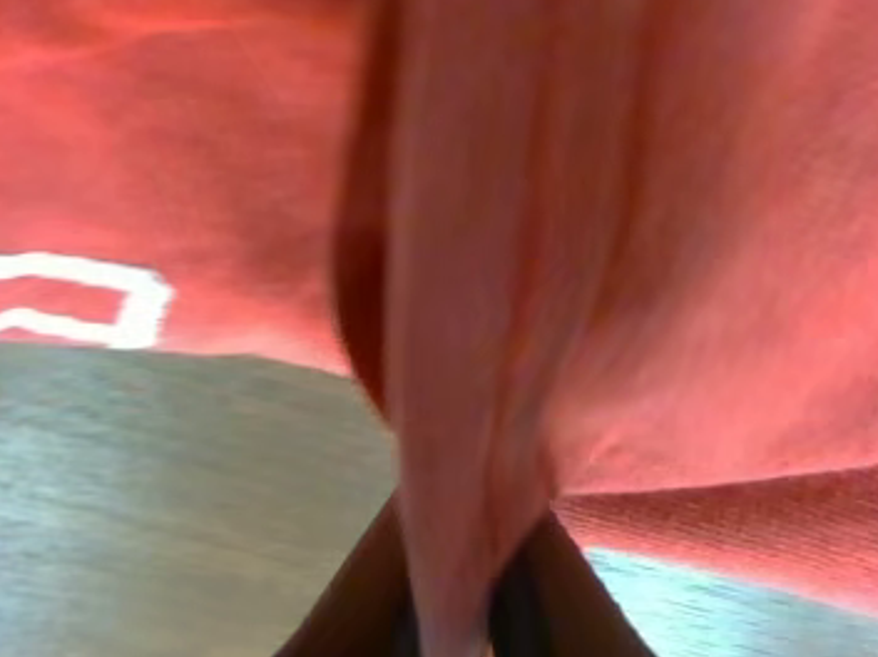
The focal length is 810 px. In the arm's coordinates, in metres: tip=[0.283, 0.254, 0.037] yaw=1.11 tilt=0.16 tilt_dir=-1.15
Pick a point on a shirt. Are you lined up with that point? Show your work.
Shirt: pixel (471, 279)
Spot straight below the gripper: (482, 364)
Gap right in the image ≈ -0.002 m
Gap up in the image ≈ 0.013 m
Image right, in the arm's axes = (cos(yaw), sin(yaw)) = (cos(1.11), sin(1.11)) = (0.445, 0.896)
Image up, in the arm's axes = (-sin(yaw), cos(yaw)) = (-0.896, 0.445)
Move = gap right × image right + gap up × image up = -0.002 × (0.445, 0.896) + 0.013 × (-0.896, 0.445) = (-0.013, 0.004) m
Goal = tip + move = (0.283, 0.254) + (-0.013, 0.004) = (0.270, 0.258) m
Length of the move = √((-0.013)² + 0.004²) = 0.014 m
Lined up (within 0.02 m)? 0.014 < 0.02, so yes
